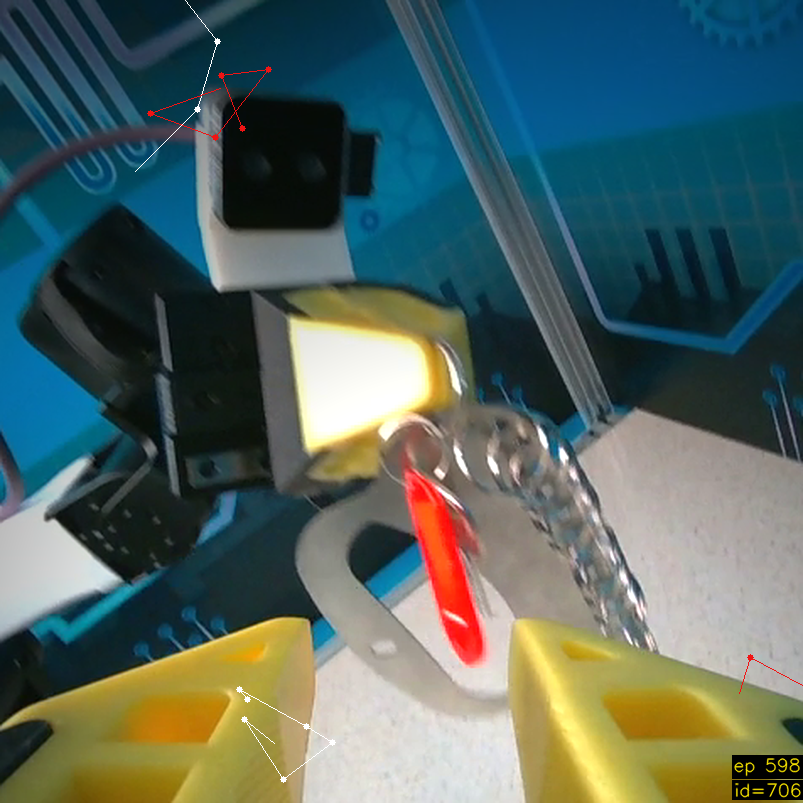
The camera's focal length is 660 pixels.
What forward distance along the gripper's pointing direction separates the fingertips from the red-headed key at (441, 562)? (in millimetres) 55 mm.
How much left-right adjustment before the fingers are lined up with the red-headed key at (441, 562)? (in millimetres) Right: 8 mm.
